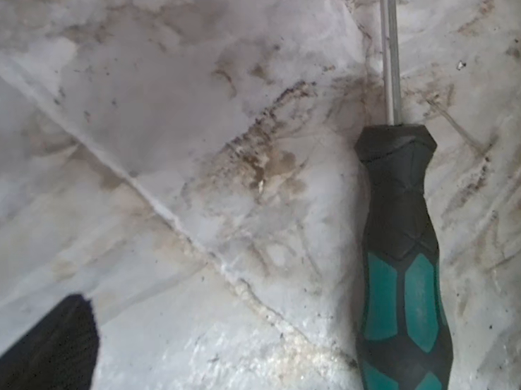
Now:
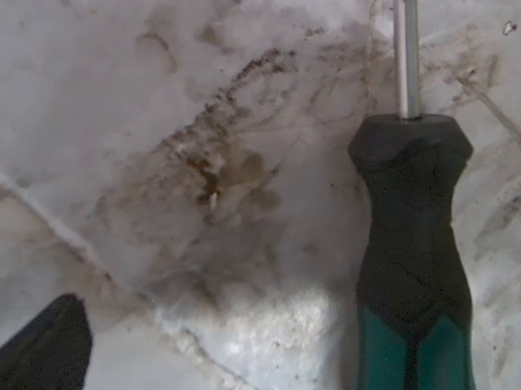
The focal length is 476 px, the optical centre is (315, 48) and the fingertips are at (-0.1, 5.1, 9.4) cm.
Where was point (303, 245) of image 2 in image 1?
[323, 218]
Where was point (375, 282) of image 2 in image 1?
[374, 235]
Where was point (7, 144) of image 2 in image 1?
[123, 147]
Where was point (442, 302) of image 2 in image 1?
[420, 247]
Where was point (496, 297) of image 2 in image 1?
[458, 257]
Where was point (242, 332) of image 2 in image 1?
[280, 281]
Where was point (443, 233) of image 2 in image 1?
[419, 202]
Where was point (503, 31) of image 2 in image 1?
[457, 67]
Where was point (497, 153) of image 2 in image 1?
[455, 153]
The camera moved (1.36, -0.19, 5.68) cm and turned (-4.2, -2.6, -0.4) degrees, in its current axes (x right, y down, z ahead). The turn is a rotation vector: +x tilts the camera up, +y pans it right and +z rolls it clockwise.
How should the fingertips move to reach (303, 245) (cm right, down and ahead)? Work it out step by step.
Same point in image 1: (323, 218)
Lens distortion: small
Without the rotation = (323, 218) rotated by (4.2, 2.6, 0.4) degrees = (343, 180)
Disparity in y = 180 - 245 = -65 px
Pixels from centre = 180 - 48 = 132 px
Depth = (focal length × move down - pixels from centre × move ahead) / disparity = (476 × (-0.19) - 132 × 5.68) / (-65) = (-90.44 - 749.76) / (-65) = -840.2 / (-65) = 12.9 cm
Right of the camera ≈ -0.3 cm
Down from the camera ≈ 5.0 cm
From the fingertips = (right, down, depth) - fingertips = (-0.3, 5.0, 12.9) - (-0.1, 5.1, 9.4) = (-0.2, -0.1, 3.5) cm
Between the fingers? no
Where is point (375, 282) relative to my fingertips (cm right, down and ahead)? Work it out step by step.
Same point in image 1: (374, 235)
Lens distortion: small
Without the rotation = (374, 235) rotated by (4.2, 2.6, 0.4) degrees = (393, 197)
Disparity in y = 197 - 282 = -85 px
Pixels from centre = 197 - 48 = 149 px
Depth = (focal length × move down - pixels from centre × move ahead) / disparity = (476 × (-0.19) - 149 × 5.68) / (-85) = (-90.44 - 846.32) / (-85) = -936.76 / (-85) = 11.0 cm
Right of the camera ≈ 1.4 cm
Down from the camera ≈ 5.0 cm
From the fingertips = (right, down, depth) - fingertips = (1.4, 5.0, 11.0) - (-0.1, 5.1, 9.4) = (1.5, -0.1, 1.6) cm
Between the fingers? maybe
